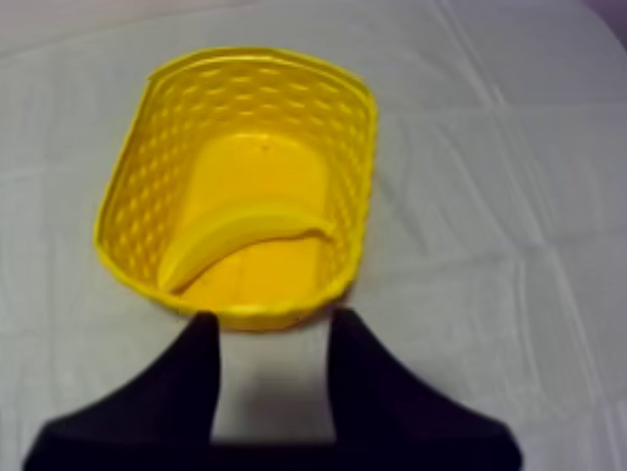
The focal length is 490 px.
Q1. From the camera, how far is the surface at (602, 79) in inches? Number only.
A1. 21.3

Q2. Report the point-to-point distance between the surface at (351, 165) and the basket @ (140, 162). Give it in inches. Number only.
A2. 6.6

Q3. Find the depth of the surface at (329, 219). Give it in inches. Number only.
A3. 16.6

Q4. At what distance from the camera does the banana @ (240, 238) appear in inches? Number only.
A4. 16.0

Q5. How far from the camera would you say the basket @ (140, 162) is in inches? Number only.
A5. 14.1

